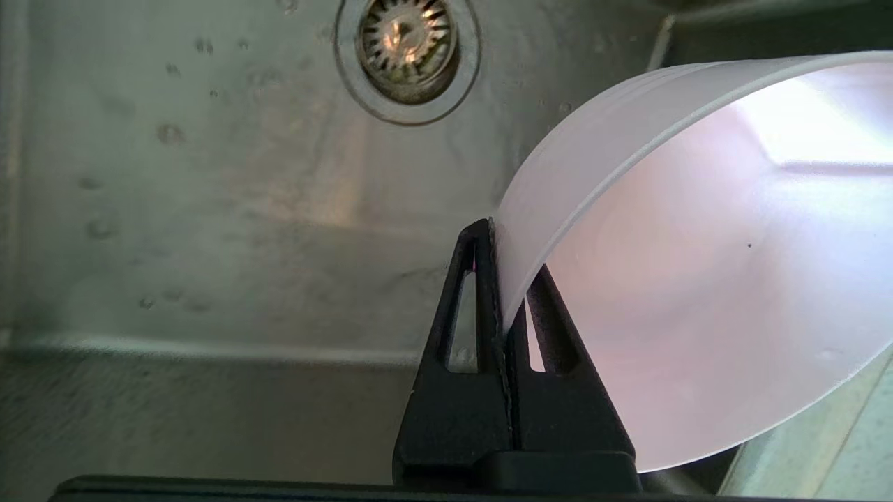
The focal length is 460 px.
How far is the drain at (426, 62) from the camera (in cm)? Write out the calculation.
Real size ≈ 11.4 cm
Edges: (338, 62), (478, 62)
Apparent size = 478 - 338 = 140 px
Depth = focal length * real size / apparent size = 460 * 11.4 / 140 = 37.5 cm
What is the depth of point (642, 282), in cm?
19.8
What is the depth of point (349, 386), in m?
0.369
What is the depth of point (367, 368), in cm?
39.8
